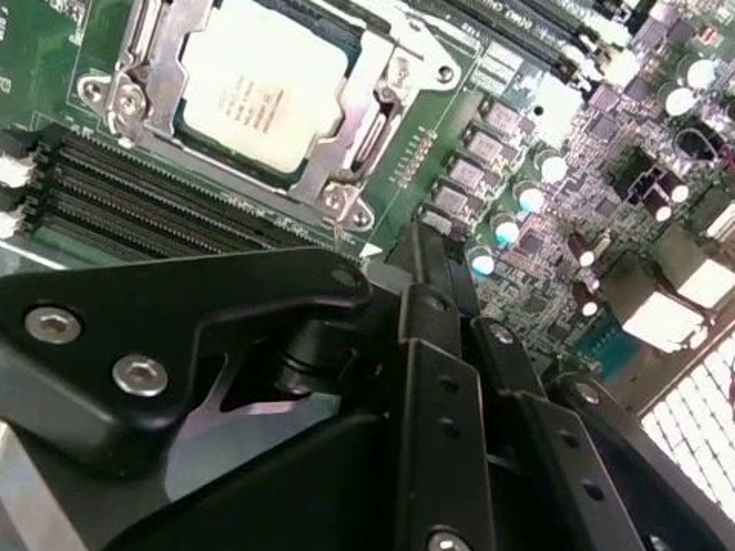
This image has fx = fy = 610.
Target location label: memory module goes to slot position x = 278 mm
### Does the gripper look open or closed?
The black fingers look close together, but their tips are not clear enough to tell whether it is fully closed.

### Range to the point at (5, 211)?
19.5 cm

### Find the distance between the point seen at (379, 137) and the camera.
19.3 cm

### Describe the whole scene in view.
A green circuit board fills the upper part of the view, with a silver processor held in a metal frame, dark memory slots and many small components. Black robot gripper parts with silver screws cover much of the lower part. At the right edge there are metal connector housings and a bright grid-like surface.

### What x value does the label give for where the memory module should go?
The label gives x = 278 mm.

### closer to camera: the point at (52, 5) or the point at (367, 359)?
the point at (367, 359)

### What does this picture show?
It shows a black robotic gripper over a green computer motherboard with a processor in its socket.

